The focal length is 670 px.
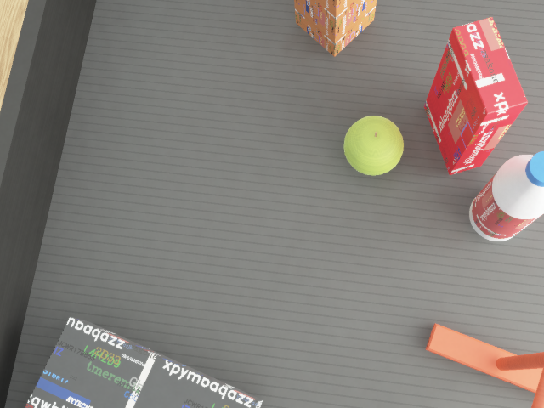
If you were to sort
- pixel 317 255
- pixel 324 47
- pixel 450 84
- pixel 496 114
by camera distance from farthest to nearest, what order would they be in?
pixel 324 47, pixel 317 255, pixel 450 84, pixel 496 114

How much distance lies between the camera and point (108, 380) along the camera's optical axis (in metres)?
0.690

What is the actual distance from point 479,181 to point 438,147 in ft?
0.206

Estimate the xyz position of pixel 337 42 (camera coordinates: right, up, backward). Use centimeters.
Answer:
(7.8, 19.4, -79.9)

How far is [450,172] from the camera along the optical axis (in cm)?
77.2

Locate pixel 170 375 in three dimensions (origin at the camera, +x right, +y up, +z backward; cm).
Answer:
(-10.4, -17.5, -68.7)

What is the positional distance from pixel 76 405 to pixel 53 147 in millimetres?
301

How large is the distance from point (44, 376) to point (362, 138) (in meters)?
0.420

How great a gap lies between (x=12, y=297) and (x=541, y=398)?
545 millimetres

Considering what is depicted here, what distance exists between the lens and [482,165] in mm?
782

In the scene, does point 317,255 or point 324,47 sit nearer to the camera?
point 317,255

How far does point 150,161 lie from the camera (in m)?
0.813

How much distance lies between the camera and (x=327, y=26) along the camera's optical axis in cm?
77.7

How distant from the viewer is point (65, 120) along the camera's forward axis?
82.4 centimetres

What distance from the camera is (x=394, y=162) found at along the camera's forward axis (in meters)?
0.748

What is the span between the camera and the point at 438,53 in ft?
2.699

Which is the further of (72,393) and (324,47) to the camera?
(324,47)

